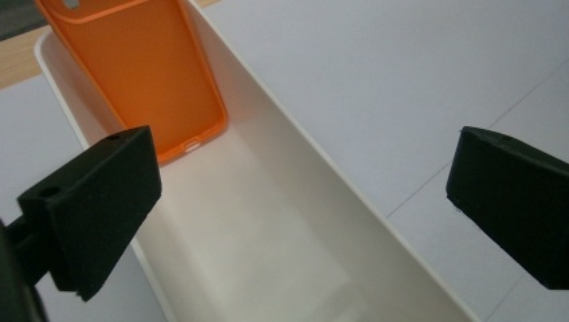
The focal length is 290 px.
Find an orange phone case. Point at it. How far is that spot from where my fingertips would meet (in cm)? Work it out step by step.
Where the fingertips would meet: pixel (297, 148), depth ≈ 10.8 cm
Orange phone case: pixel (129, 38), depth ≈ 18.6 cm
Forward = object depth - fingertip depth = 18.6 - 10.8 = 7.8 cm
Right of the fingertips ≈ -10.5 cm
Down from the fingertips ≈ -7.5 cm
Distance = √(forward² + right² + down²) = √(7.8² + (-10.5)² + (-7.5)²) = 15.1 cm
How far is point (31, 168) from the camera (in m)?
0.229
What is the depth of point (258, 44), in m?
0.308
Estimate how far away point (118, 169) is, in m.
0.071
